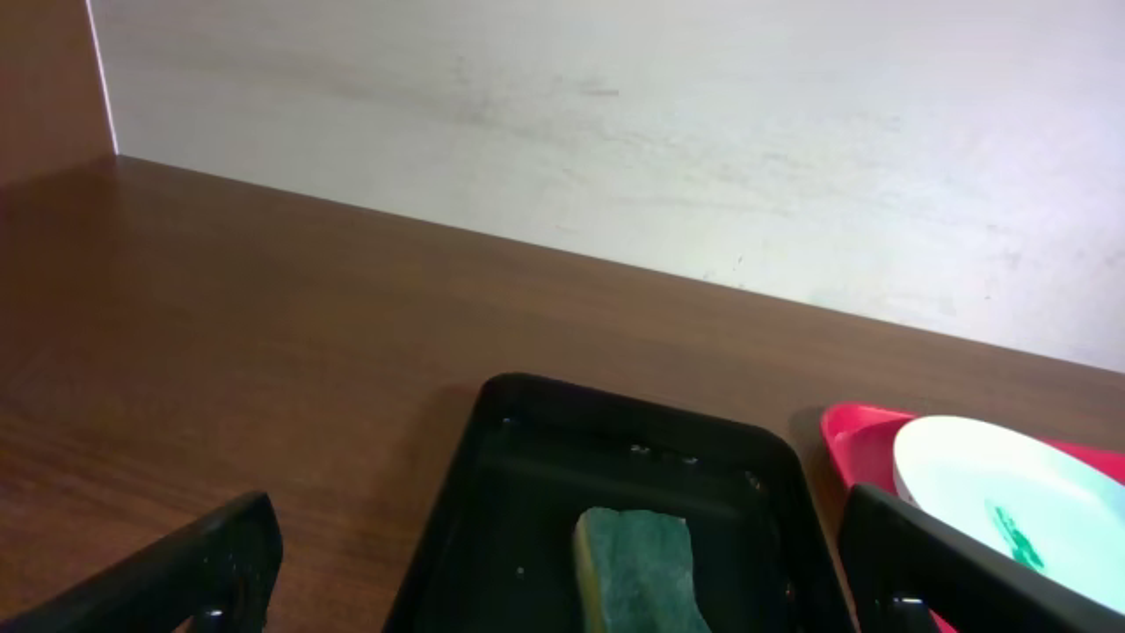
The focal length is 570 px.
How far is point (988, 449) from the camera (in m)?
0.423
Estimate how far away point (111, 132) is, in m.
0.630
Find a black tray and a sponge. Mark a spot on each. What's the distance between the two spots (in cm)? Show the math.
Black tray: pixel (568, 449), depth ~ 35.5 cm
Sponge: pixel (630, 544), depth ~ 27.0 cm
Gap across the image ~ 3.8 cm
Depth gap = 35.5 - 27.0 = 8.5 cm
Straight-line distance = sqrt(gap across the image**2 + depth gap**2) = sqrt(3.8**2 + 8.5**2) = 9.3 cm
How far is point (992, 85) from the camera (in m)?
0.514
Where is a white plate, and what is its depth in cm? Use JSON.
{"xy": [981, 475], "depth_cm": 40.4}
